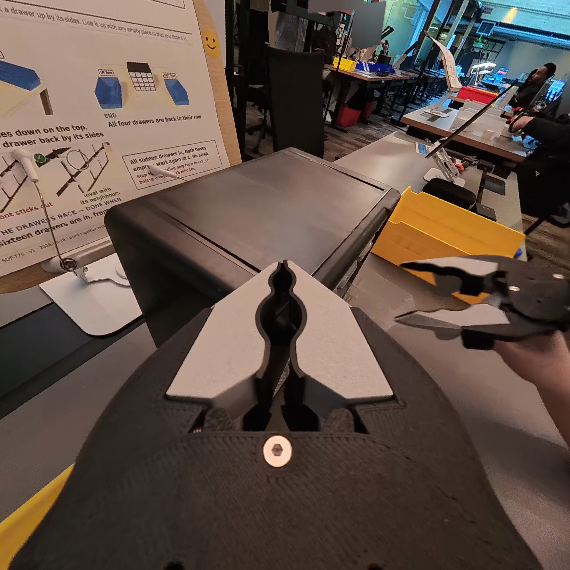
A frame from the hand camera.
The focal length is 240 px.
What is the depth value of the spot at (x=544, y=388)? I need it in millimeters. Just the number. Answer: 266
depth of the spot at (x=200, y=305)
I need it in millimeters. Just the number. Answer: 161
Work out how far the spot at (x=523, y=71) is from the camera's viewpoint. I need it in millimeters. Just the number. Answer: 4478
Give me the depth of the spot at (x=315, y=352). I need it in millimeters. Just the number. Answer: 77
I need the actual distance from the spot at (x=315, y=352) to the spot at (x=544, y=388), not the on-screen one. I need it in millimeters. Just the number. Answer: 350
